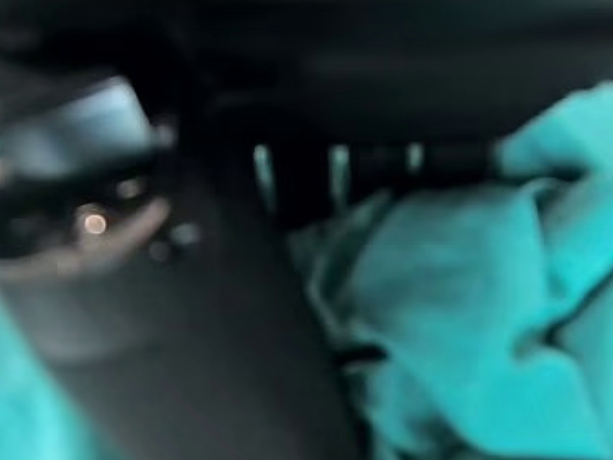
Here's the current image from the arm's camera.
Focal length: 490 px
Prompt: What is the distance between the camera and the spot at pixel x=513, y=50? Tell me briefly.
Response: Estimated at 56 mm.

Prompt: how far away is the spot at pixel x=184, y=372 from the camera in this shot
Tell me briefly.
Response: About 65 mm.

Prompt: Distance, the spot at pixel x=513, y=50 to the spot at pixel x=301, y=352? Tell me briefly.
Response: I'd say 49 mm.

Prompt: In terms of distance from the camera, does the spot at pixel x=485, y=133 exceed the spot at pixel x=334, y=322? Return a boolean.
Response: False

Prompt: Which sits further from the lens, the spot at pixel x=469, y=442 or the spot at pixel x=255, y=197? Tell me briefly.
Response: The spot at pixel x=469, y=442, I'd say.

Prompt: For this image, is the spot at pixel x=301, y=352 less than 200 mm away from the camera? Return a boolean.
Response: True

